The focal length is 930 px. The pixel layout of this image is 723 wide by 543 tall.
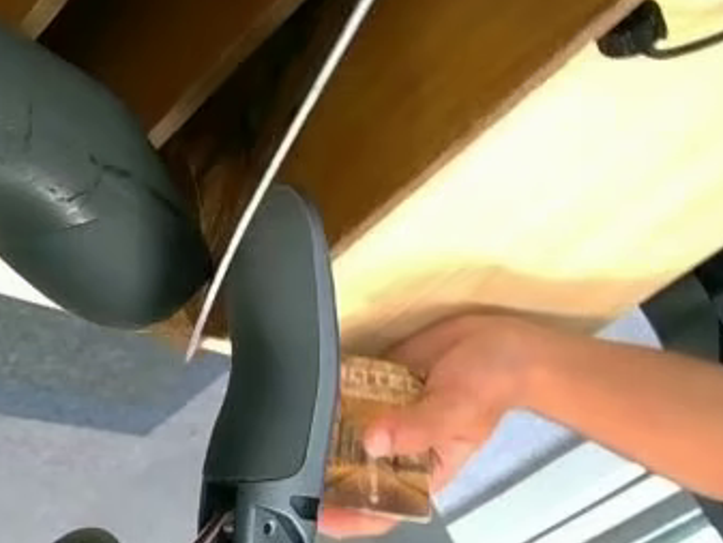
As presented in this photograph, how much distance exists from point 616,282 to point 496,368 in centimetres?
9.6

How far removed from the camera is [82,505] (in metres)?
2.354

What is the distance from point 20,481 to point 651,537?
221.4cm

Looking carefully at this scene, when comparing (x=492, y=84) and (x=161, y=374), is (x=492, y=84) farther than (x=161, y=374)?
No

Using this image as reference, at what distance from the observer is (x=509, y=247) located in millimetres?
431

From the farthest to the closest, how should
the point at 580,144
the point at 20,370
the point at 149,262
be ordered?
the point at 20,370 > the point at 580,144 > the point at 149,262

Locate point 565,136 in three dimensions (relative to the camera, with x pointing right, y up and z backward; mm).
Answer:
(77, 52, -378)

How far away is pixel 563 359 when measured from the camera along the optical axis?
468 mm

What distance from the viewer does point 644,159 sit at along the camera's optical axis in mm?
415

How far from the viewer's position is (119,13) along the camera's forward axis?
0.144 meters

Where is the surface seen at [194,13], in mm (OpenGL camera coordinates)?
(-24, 37, -131)

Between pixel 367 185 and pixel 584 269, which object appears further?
pixel 584 269

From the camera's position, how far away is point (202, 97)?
0.128 meters

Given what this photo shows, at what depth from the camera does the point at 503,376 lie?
45.0 centimetres

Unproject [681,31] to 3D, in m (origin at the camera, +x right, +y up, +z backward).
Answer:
(0.110, 0.084, -0.348)

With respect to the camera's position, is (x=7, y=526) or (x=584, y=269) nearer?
(x=584, y=269)

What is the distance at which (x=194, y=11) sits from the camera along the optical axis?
13.2 cm

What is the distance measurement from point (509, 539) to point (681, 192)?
2991 millimetres

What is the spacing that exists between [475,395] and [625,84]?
0.153 metres

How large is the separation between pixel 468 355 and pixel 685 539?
3.160 meters

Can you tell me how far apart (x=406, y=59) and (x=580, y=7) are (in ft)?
0.084

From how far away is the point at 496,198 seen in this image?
394 mm

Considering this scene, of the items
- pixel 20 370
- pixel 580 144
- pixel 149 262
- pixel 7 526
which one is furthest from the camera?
pixel 7 526
